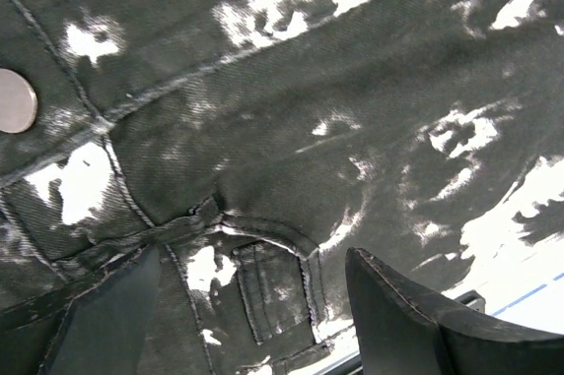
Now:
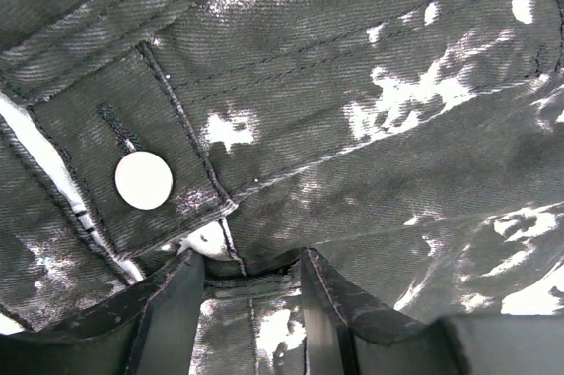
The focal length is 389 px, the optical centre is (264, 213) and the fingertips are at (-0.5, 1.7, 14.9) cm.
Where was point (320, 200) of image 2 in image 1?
[215, 120]
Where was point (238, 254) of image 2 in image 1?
[134, 198]
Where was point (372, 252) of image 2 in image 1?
[292, 179]
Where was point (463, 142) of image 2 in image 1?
[378, 55]
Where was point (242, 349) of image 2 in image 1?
[171, 291]
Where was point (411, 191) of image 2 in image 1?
[315, 100]
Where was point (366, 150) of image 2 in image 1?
[258, 62]
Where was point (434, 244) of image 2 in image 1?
[363, 166]
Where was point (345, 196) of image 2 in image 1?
[242, 113]
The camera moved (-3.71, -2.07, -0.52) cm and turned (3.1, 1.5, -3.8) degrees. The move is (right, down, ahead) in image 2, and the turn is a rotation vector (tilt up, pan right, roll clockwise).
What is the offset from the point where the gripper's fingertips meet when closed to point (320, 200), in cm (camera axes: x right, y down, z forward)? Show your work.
Same point in image 1: (215, 120)
Lens distortion: small
Without the rotation = (215, 120) rotated by (-3.1, -1.5, 3.8) degrees = (211, 138)
Shift in x = 211 − 320 = -109 px
Pixels from centre = 211 − 264 = -53 px
Depth = (focal length × move right − pixels from centre × move ahead) / shift = (389 × (-3.71) − (-53) × (-0.52)) / (-109) = (-1443.19 − 27.56) / (-109) = -1470.75 / (-109) = 13.5 cm
Right of the camera = (x − centre x) × depth / focal length = (320 − 264) × 13.5 / 389 = 1.9 cm
Down from the camera = (y − centre y) × depth / focal length = (200 − 213) × 13.5 / 389 = -0.5 cm
From the fingertips = (right, down, depth) − fingertips = (1.9, -0.5, 13.5) − (-0.5, 1.7, 14.9) = (2.4, -2.2, -1.4) cm
Would the fingertips close on that exact spot? no
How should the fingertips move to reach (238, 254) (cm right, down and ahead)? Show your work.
Same point in image 1: (134, 198)
Lens distortion: small
Without the rotation = (134, 198) rotated by (-3.1, -1.5, 3.8) degrees = (123, 210)
Shift in x = 123 − 238 = -115 px
Pixels from centre = 123 − 264 = -141 px
Depth = (focal length × move right − pixels from centre × move ahead) / shift = (389 × (-3.71) − (-141) × (-0.52)) / (-115) = (-1443.19 − 73.32) / (-115) = -1516.51 / (-115) = 13.2 cm
Right of the camera = (x − centre x) × depth / focal length = (238 − 264) × 13.2 / 389 = -0.9 cm
Down from the camera = (y − centre y) × depth / focal length = (254 − 213) × 13.2 / 389 = 1.4 cm
From the fingertips = (right, down, depth) − fingertips = (-0.9, 1.4, 13.2) − (-0.5, 1.7, 14.9) = (-0.4, -0.3, -1.7) cm
Would the fingertips close on that exact spot? maybe
